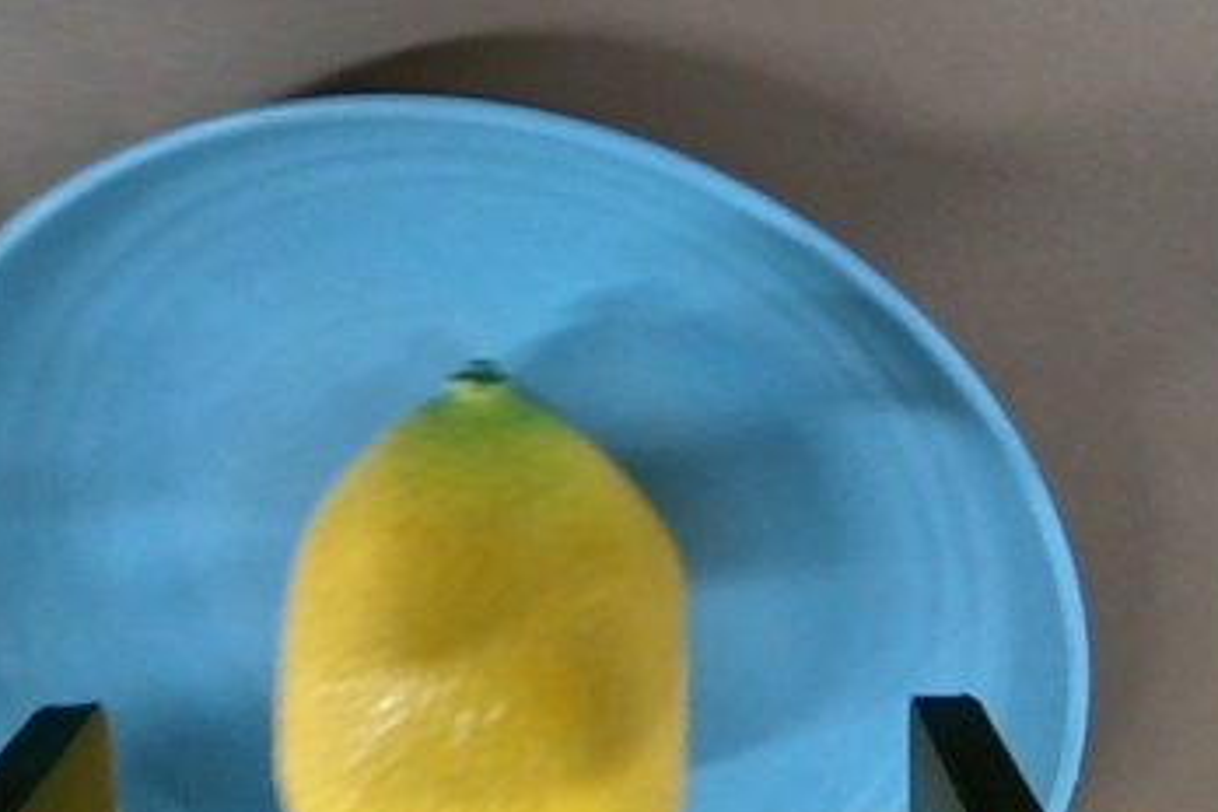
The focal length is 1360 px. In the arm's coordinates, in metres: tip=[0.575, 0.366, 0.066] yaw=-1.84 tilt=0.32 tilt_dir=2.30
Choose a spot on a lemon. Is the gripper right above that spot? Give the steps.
Lemon: pixel (481, 673)
Going straight down, the gripper lands at: (536, 650)
Error right in the image ≈ -0.007 m
Error up in the image ≈ -0.002 m
Image right, in the arm's axes = (cos(yaw), sin(yaw)) = (cos(-1.84), sin(-1.84)) = (-0.266, -0.964)
Image up, in the arm's axes = (-sin(yaw), cos(yaw)) = (0.964, -0.266)
Move = error right × image right + error up × image up = -0.007 × (-0.266, -0.964) + (-0.002) × (0.964, -0.266) = (0.000, 0.007) m
New position = tip + move = (0.575, 0.366) + (0.000, 0.007) = (0.575, 0.373) m
Distance to move = √(0.000² + 0.007²) = 0.007 m
Lined up (within 0.02 m)? 0.007 < 0.02, so yes
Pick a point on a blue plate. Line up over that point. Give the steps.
Blue plate: pixel (141, 386)
Going straight down, the gripper lands at: (536, 650)
Error right in the image ≈ -0.077 m
Error up in the image ≈ 0.008 m
Image right, in the arm's axes = (cos(yaw), sin(yaw)) = (cos(-1.84), sin(-1.84)) = (-0.266, -0.964)
Image up, in the arm's axes = (-sin(yaw), cos(yaw)) = (0.964, -0.266)
Move = error right × image right + error up × image up = -0.077 × (-0.266, -0.964) + 0.008 × (0.964, -0.266) = (0.028, 0.072) m
New position = tip + move = (0.575, 0.366) + (0.028, 0.072) = (0.603, 0.438) m
Distance to move = √(0.028² + 0.072²) = 0.077 m
Lined up before the move (within 0.02 m)? 0.077 ≥ 0.02, so no
